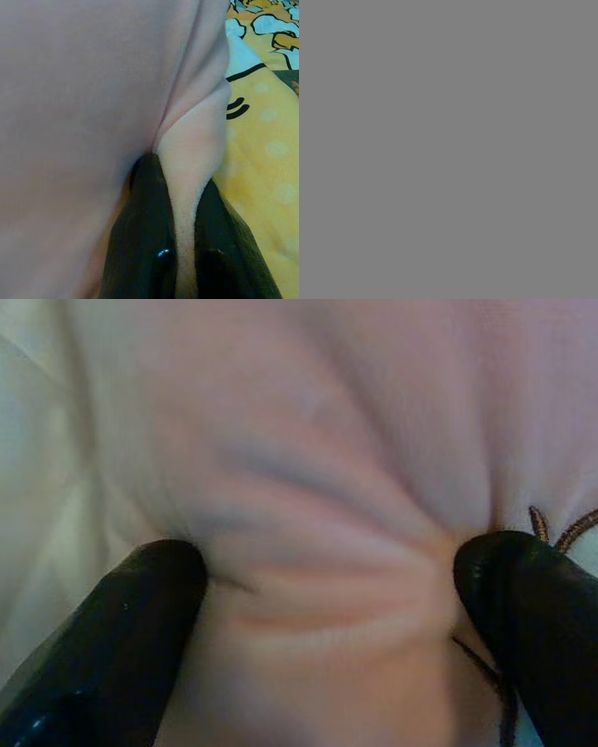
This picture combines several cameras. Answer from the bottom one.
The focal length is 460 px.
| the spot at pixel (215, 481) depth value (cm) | 8.4 |
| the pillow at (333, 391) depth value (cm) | 7.9 |
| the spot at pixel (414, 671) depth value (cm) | 9.0 |
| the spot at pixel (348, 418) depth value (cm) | 8.0 |
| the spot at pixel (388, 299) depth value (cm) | 7.5 |
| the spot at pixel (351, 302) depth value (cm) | 7.5 |
